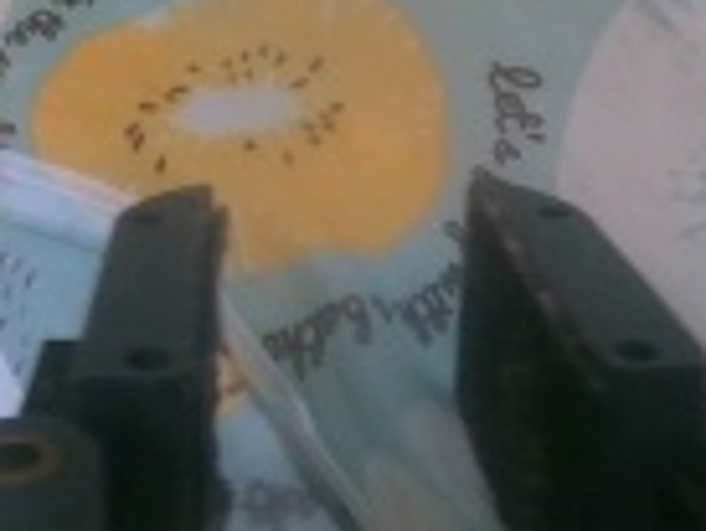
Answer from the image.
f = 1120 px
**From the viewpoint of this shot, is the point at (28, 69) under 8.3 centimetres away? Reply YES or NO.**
NO

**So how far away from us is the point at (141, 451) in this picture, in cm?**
7.4 centimetres from the camera.

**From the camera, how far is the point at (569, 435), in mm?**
About 79 millimetres.

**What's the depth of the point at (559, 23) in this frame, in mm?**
Approximately 145 millimetres.

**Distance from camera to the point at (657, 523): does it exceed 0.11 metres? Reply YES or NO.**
NO

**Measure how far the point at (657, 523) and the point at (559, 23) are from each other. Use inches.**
approx 3.3 inches

